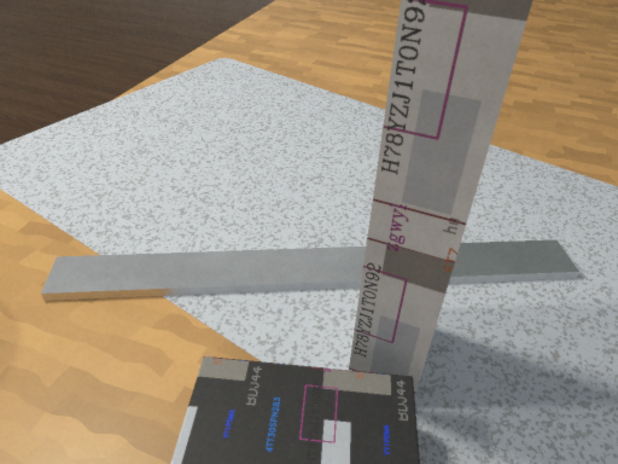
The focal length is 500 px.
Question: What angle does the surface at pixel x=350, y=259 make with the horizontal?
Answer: 0°.

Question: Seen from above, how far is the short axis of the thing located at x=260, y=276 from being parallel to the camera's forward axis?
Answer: 5°.

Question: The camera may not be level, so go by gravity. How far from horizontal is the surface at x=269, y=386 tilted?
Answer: 0°.

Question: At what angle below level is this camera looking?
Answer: 39°.

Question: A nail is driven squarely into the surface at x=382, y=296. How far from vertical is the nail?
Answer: 90°.

